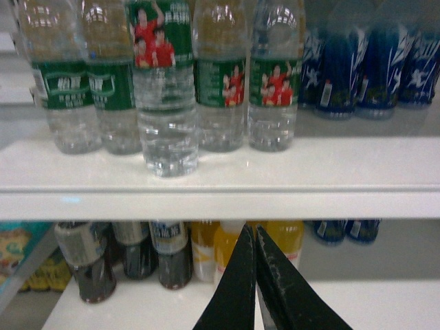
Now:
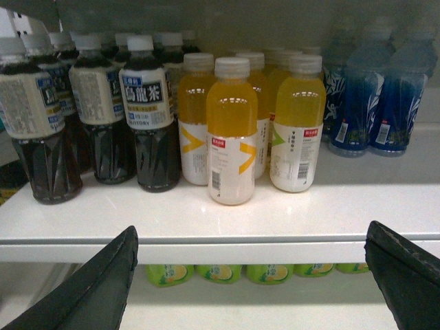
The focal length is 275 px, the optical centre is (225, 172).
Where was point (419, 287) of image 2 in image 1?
on the gripper
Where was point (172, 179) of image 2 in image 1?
[186, 281]
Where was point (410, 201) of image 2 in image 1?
[370, 301]
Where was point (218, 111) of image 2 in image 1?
[223, 251]
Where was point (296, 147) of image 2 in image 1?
hidden
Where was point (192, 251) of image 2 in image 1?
out of view
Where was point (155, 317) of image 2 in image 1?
out of view
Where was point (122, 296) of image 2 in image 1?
on the gripper
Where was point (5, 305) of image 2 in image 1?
out of view
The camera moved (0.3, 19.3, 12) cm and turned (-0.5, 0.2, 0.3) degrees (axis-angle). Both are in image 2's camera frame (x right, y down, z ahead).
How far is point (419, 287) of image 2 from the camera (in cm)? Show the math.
Match in image 1: it moves with the camera, so can't triangulate
Depth by eye ≈ 7.3 cm
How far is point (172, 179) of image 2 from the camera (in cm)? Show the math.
Match in image 1: (186, 281)
Lens distortion: small
Corrected for the turn = (186, 281) rotated by (0.5, -0.2, -0.3) degrees = (186, 278)
Disparity in y = 278 - 179 = 99 px
Pixels from centre = 278 - 172 = 106 px
Depth = (focal length * move down - pixels from centre * move ahead) / disparity = (275 * 19.3 - 106 * 12) / 99 = (5307.5 - 1272) / 99 = 4035.5 / 99 = 40.8 cm
